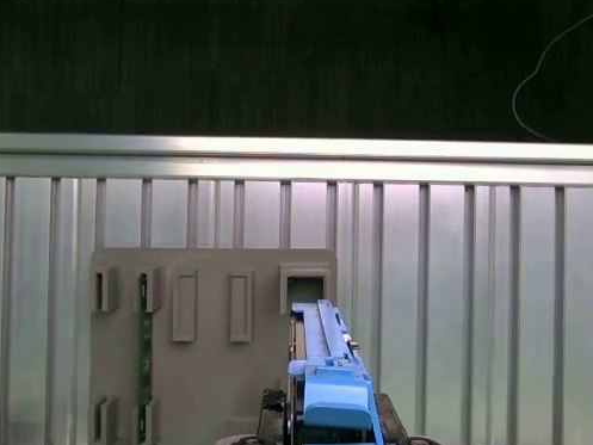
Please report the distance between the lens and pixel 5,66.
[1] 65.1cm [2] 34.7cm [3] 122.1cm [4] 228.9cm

[3]

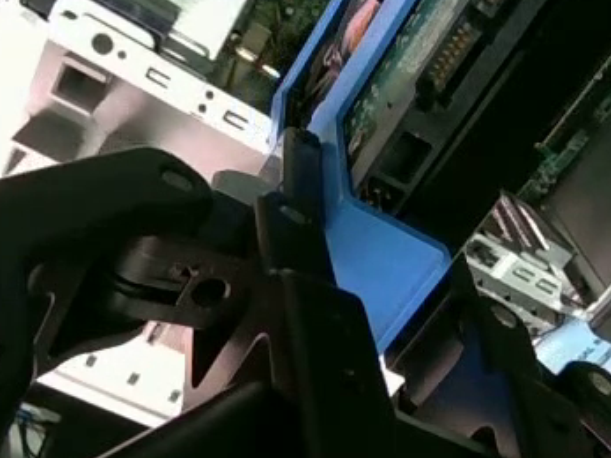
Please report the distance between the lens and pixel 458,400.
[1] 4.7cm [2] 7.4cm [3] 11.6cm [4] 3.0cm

[3]

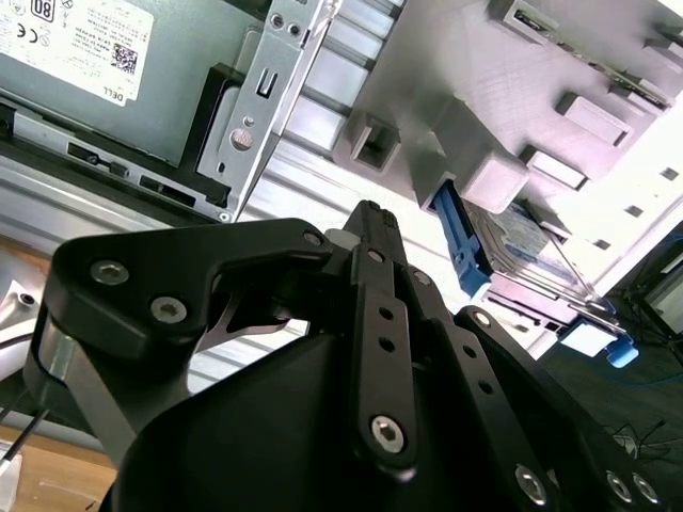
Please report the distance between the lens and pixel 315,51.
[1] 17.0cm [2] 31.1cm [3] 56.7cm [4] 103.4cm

[2]

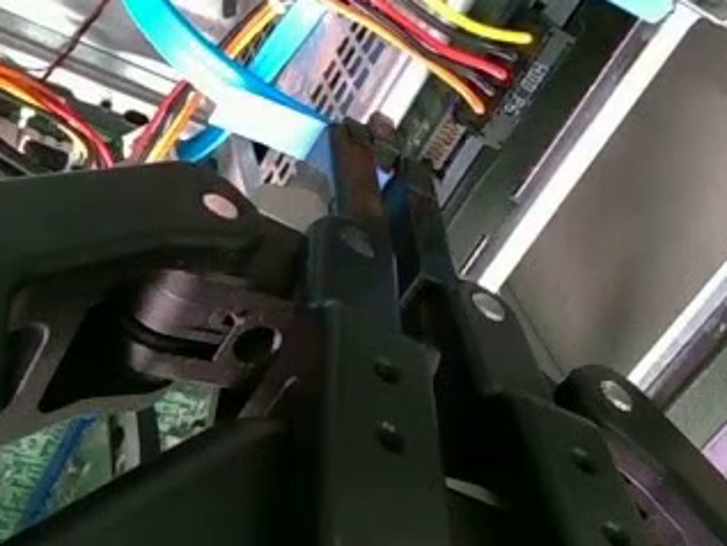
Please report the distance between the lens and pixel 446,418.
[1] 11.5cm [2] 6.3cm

[1]

